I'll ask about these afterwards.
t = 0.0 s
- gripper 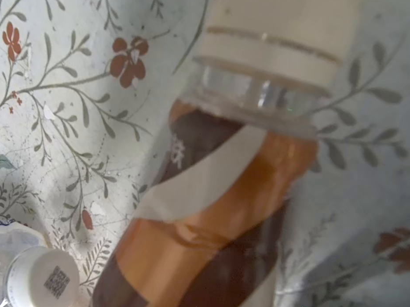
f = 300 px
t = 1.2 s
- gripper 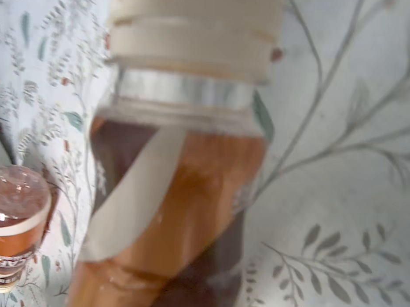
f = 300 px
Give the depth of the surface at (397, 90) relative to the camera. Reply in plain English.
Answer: The depth of the surface at (397, 90) is 12.3 cm.
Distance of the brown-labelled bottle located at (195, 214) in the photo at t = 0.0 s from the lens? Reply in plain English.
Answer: Relative to the camera, the brown-labelled bottle located at (195, 214) in the photo at t = 0.0 s sits at a depth of 7.2 cm.
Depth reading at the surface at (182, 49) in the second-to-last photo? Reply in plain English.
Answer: From where the picture was taken, the surface at (182, 49) in the second-to-last photo is about 10.5 cm away.
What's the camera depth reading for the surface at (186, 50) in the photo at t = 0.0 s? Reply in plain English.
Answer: From where the picture was taken, the surface at (186, 50) in the photo at t = 0.0 s is about 10.5 cm away.
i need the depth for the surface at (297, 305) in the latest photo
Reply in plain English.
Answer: In camera coordinates, the surface at (297, 305) in the latest photo has a depth of 14.0 cm.
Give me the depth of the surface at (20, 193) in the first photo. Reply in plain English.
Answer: Relative to the camera, the surface at (20, 193) in the first photo sits at a depth of 16.8 cm.
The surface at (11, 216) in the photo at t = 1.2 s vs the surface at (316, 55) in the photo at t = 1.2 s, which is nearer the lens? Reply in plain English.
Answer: Of the surface at (11, 216) in the photo at t = 1.2 s and the surface at (316, 55) in the photo at t = 1.2 s, nearest the camera position is the surface at (316, 55) in the photo at t = 1.2 s.
